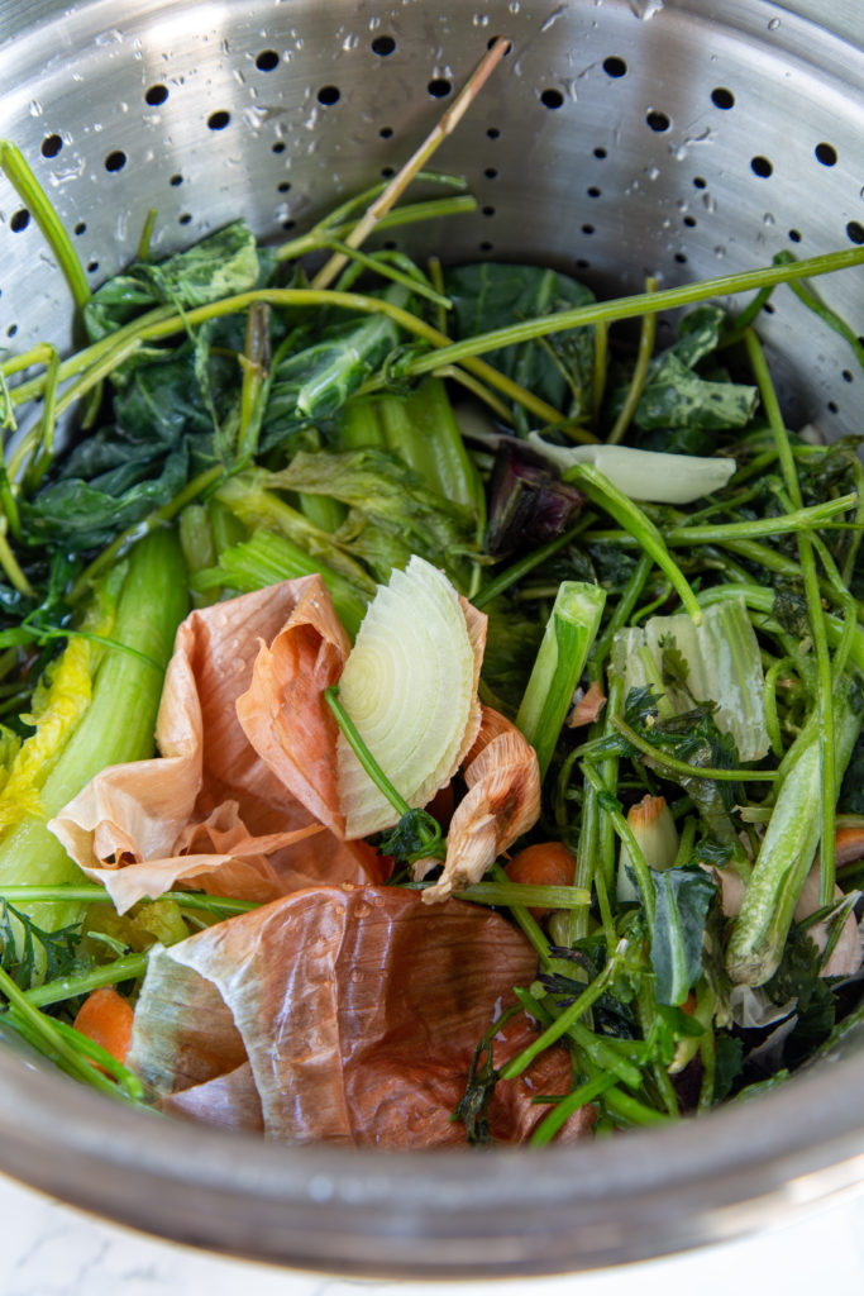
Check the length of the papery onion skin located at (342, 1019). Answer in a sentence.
The span of the papery onion skin located at (342, 1019) along its longest direction is 3.7 inches.
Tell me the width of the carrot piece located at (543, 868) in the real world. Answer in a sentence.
From the image, the width of the carrot piece located at (543, 868) is estimated at 0.6 inches.
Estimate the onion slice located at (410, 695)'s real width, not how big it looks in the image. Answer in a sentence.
To grasp the onion slice located at (410, 695), the gripper must open about 1.3 inches.
